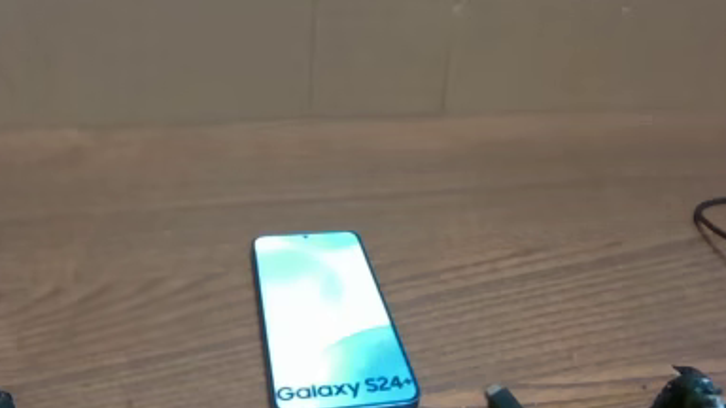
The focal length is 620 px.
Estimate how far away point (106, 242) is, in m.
0.420
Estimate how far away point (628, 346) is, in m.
0.359
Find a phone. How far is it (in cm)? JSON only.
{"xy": [343, 376], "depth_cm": 31.6}
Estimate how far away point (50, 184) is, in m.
0.484
